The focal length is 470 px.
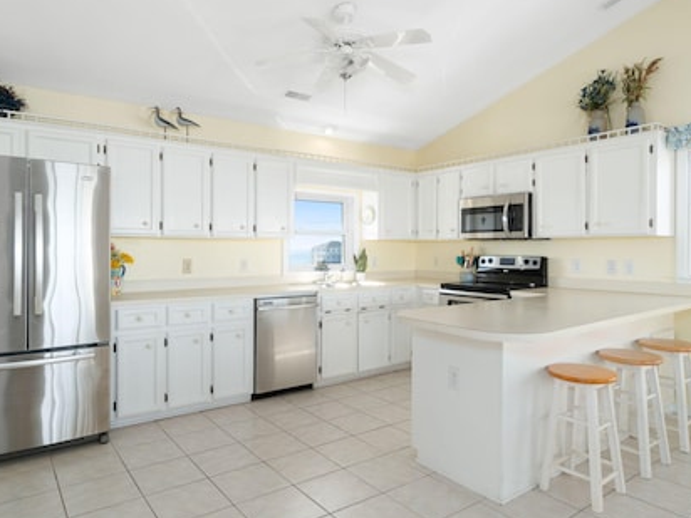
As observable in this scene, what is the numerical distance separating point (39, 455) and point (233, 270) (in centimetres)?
214

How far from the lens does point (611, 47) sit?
4.18 m

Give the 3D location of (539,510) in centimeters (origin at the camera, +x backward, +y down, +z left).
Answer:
(-243, 129, -99)

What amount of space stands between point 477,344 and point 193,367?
91.9 inches

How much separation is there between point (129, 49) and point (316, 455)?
3.21 metres

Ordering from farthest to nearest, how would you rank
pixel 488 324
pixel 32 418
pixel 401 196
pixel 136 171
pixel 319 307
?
pixel 401 196
pixel 319 307
pixel 136 171
pixel 32 418
pixel 488 324

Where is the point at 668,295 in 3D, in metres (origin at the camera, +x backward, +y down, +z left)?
(-3.81, 0.30, -2.60)

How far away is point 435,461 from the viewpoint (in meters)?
2.85

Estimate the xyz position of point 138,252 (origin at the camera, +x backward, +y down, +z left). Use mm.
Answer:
(-4040, -60, 1804)

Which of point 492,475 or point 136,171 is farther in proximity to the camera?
point 136,171

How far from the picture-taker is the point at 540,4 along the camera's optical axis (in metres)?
3.71

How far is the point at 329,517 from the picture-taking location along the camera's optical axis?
2.37 m

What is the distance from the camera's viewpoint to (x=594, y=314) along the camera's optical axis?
9.30 ft

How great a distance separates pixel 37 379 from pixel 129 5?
2.52 meters

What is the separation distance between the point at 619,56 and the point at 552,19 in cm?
74

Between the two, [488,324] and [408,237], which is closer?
[488,324]

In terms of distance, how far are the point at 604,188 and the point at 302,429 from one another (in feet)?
10.3

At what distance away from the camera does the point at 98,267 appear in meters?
3.18

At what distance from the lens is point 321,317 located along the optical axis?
14.8 ft

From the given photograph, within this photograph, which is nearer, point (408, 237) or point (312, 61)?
point (312, 61)

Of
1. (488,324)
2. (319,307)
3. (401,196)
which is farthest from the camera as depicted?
(401,196)

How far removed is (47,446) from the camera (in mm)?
3085

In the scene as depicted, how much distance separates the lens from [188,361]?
148 inches
